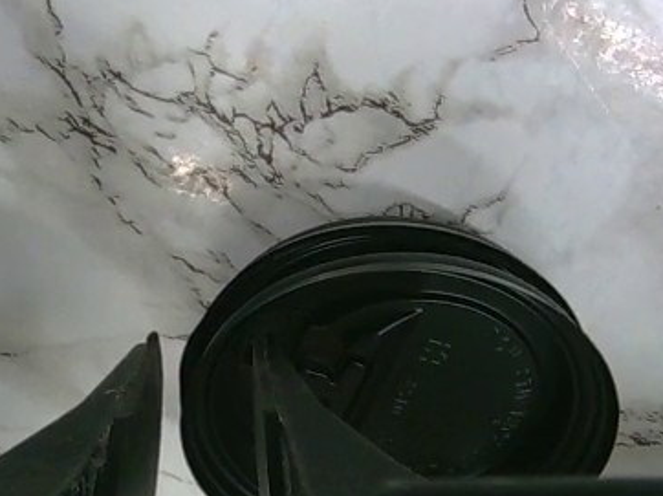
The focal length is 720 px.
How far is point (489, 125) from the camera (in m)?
0.16
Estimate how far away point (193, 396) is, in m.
0.17
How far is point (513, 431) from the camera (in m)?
0.18
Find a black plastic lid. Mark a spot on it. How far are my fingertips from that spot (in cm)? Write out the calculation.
Where the fingertips would meet: pixel (206, 362), depth ≈ 14.9 cm
Black plastic lid: pixel (420, 332), depth ≈ 16.3 cm
Forward = object depth - fingertip depth = 16.3 - 14.9 = 1.4 cm
Right of the fingertips ≈ 4.8 cm
Down from the fingertips ≈ -0.5 cm
Straight-line distance = √(forward² + right² + down²) = √(1.4² + 4.8² + (-0.5)²) = 5.0 cm
